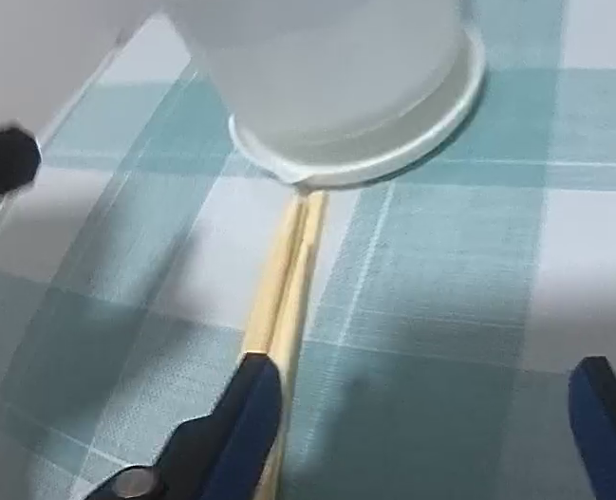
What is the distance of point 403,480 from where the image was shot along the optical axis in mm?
158

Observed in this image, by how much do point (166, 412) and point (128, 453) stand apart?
0.072ft

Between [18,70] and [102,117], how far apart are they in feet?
2.749

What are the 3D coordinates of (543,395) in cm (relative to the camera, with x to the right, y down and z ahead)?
(6.6, 4.3, 15.6)

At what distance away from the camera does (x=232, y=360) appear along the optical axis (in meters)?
0.205

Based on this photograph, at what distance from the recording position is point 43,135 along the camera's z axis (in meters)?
1.082

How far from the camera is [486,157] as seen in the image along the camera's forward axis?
215 mm

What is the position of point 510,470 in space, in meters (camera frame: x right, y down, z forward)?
(0.053, 0.062, 0.147)

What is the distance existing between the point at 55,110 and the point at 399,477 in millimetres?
1137

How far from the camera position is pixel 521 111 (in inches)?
8.75

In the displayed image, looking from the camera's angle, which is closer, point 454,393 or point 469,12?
point 454,393

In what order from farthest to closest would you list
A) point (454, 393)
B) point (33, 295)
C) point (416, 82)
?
1. point (33, 295)
2. point (416, 82)
3. point (454, 393)

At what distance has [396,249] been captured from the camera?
0.676ft

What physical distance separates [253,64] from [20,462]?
0.184m

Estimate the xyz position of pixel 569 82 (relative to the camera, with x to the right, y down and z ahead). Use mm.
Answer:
(108, -71, 222)

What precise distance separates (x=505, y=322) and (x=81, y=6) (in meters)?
1.178

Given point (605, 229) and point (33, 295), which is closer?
point (605, 229)

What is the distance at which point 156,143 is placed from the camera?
0.301 m

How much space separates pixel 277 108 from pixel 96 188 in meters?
0.138

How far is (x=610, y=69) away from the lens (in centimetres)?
21.7

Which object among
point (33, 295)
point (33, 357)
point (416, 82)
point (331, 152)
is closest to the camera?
point (416, 82)

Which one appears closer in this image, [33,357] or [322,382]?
[322,382]

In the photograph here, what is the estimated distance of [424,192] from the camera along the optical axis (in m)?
0.216
